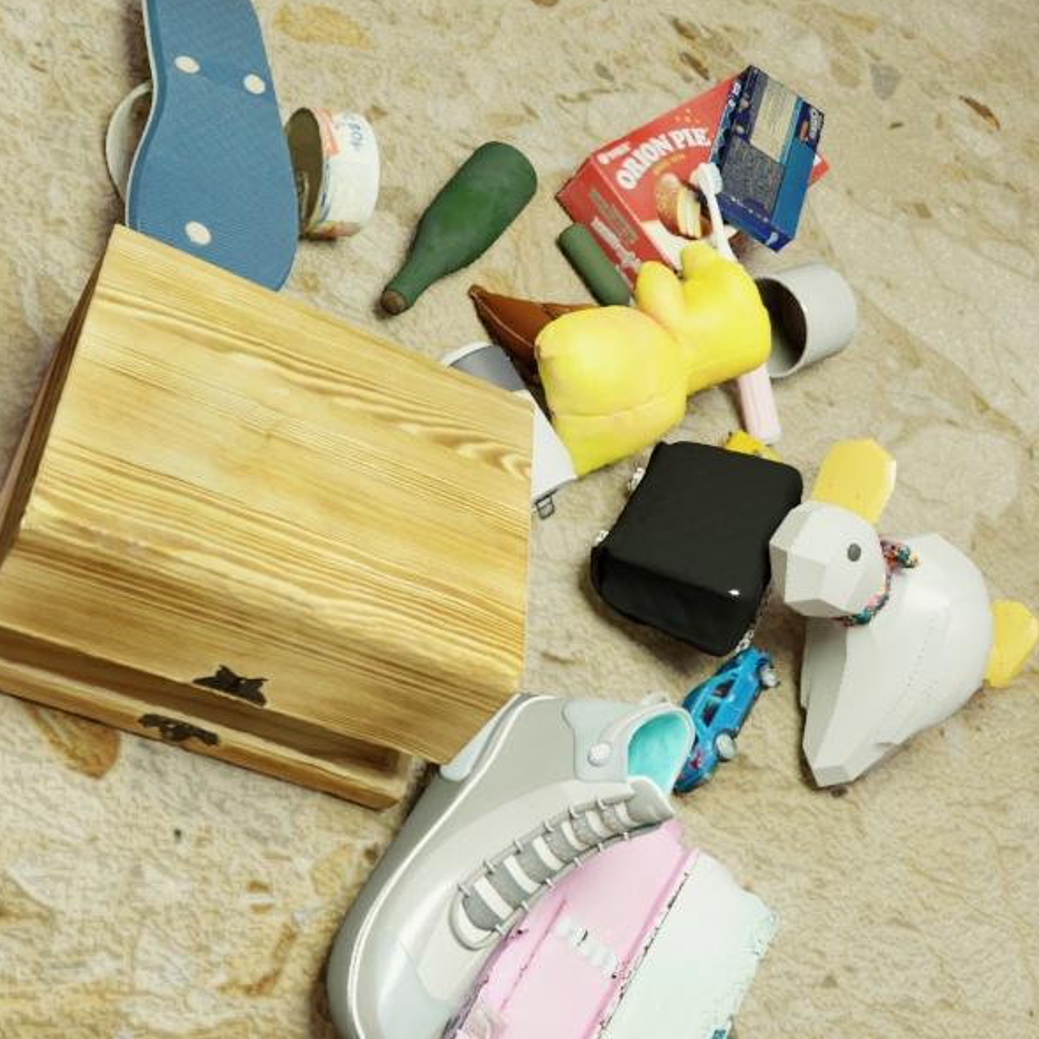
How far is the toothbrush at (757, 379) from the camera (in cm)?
126.0
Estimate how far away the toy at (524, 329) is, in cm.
120.0
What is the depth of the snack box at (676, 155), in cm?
133.0
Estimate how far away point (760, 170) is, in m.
1.303
